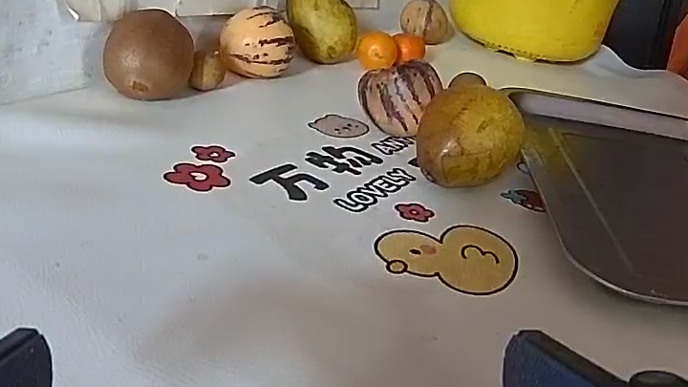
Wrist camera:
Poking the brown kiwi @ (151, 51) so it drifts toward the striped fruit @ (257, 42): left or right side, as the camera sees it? left
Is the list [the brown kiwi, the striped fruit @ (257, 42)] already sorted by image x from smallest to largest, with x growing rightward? yes
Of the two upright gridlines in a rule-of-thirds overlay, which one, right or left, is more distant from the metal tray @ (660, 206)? left
